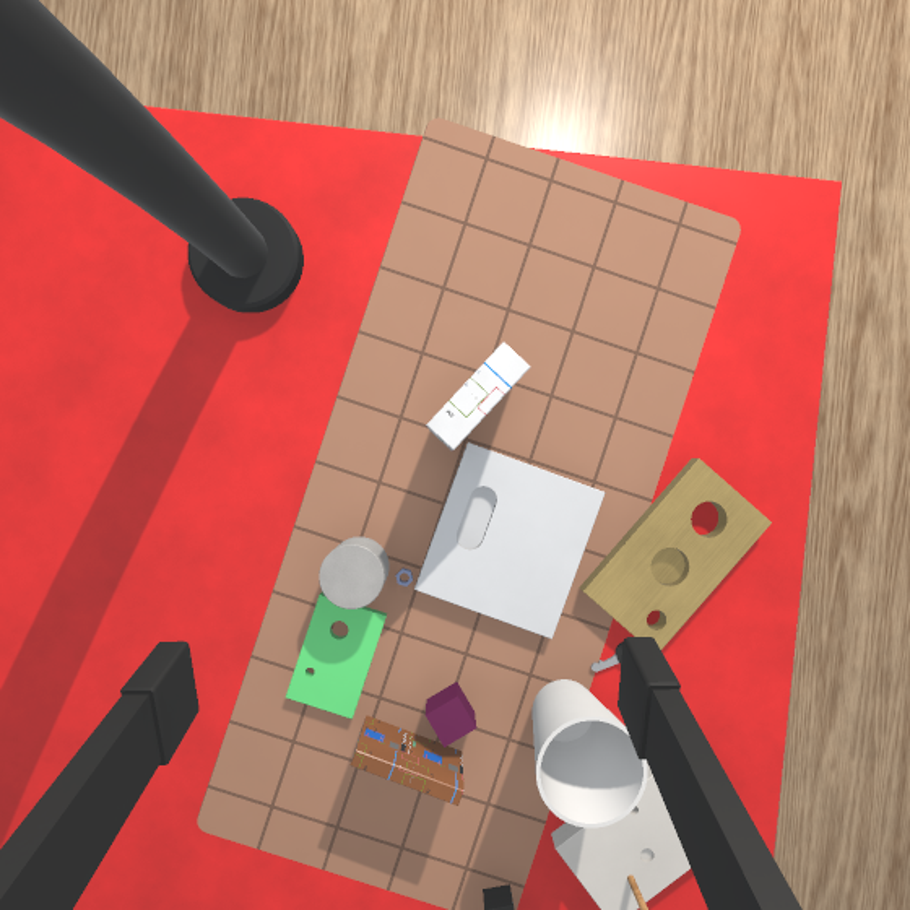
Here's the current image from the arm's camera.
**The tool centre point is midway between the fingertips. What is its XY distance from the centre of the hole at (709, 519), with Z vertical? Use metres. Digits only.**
0.228

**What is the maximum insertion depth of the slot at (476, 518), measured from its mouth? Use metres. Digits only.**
0.007

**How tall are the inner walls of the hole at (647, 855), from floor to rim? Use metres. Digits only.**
0.003

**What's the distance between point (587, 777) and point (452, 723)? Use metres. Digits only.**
0.110

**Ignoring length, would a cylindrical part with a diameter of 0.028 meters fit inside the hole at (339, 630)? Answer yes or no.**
No

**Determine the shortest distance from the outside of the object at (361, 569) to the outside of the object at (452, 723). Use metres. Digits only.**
0.101

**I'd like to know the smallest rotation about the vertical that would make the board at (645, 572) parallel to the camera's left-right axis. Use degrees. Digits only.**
49

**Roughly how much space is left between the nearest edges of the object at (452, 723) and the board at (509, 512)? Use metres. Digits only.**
0.064

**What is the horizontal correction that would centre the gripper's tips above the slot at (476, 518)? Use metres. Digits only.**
0.035

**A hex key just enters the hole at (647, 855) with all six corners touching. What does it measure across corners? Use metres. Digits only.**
0.011

